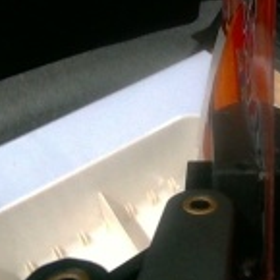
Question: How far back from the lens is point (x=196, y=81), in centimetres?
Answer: 55.4 cm

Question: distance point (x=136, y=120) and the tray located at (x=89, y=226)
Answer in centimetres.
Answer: 15.8 cm

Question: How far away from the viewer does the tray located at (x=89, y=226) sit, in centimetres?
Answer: 40.6 cm

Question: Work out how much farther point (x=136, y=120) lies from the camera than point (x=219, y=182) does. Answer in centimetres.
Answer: 43.6 cm

